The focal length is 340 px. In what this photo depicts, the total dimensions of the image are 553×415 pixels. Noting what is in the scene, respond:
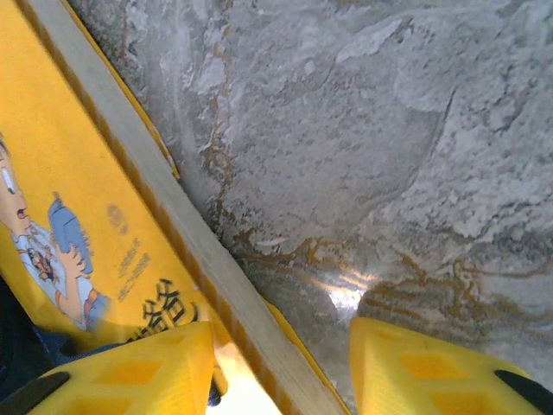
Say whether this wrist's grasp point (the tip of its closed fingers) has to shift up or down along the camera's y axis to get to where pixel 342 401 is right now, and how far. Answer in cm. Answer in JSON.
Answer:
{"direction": "down", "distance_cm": 2.5}

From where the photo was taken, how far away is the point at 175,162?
0.10 m

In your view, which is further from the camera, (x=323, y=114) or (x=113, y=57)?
(x=113, y=57)

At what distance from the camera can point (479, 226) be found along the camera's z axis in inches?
2.82

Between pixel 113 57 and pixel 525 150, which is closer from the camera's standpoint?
pixel 525 150

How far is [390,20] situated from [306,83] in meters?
0.02

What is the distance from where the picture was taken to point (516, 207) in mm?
68

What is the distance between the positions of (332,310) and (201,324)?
37 mm

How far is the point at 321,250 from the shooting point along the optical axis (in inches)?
3.61

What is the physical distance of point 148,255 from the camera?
98 mm

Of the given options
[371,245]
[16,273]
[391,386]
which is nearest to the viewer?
[391,386]

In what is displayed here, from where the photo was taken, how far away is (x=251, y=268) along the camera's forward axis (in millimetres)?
106

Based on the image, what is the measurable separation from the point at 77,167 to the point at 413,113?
9.4 cm

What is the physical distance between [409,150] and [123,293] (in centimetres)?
9.6

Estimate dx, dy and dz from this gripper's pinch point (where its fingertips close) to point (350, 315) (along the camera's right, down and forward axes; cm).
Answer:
(1.9, -0.5, 0.1)

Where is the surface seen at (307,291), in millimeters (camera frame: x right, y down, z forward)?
(8, 25, 99)

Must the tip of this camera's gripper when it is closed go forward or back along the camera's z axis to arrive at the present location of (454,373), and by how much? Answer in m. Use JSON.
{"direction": "back", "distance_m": 0.027}

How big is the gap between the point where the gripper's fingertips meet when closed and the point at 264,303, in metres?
0.01

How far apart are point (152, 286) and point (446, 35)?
0.10 metres

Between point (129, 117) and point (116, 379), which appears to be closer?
point (116, 379)

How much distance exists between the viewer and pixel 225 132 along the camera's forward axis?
9.4 centimetres

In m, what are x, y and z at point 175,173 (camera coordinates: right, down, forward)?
(-0.032, -0.011, 0.105)

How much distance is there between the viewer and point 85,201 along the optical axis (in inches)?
4.10

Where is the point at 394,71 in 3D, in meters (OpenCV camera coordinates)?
(0.024, -0.028, 0.070)

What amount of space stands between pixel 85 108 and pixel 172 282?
0.05 metres

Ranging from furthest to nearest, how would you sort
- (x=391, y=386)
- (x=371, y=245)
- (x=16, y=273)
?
1. (x=16, y=273)
2. (x=371, y=245)
3. (x=391, y=386)

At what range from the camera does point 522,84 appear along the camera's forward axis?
61 mm
